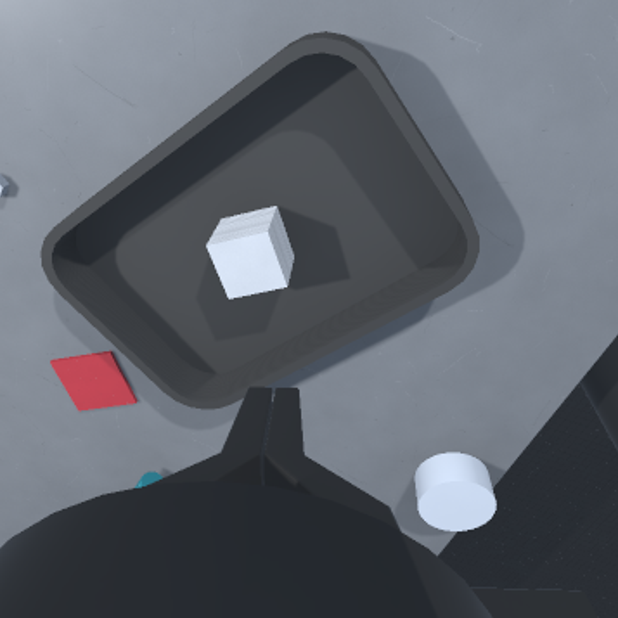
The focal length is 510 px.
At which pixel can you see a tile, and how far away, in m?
(94, 381), 0.385 m

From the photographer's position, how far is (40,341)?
1.219ft

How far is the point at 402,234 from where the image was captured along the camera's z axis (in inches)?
11.68

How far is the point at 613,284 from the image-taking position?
0.307 metres

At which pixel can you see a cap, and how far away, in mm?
[454,492], 386 mm

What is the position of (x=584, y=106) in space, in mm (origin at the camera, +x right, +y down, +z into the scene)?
(142, -105, 250)

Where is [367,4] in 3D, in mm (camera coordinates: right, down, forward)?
(29, -149, 231)

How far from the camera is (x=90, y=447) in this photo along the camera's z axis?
1.411 ft

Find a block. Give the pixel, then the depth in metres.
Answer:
(251, 253), 0.273 metres

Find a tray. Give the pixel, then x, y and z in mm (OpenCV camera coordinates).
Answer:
(328,208), at (11, -60, 291)

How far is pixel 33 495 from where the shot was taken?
47.2 cm

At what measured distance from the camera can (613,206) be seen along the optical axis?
27.9cm

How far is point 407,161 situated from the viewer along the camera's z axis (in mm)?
271

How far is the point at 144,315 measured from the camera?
1.138 feet
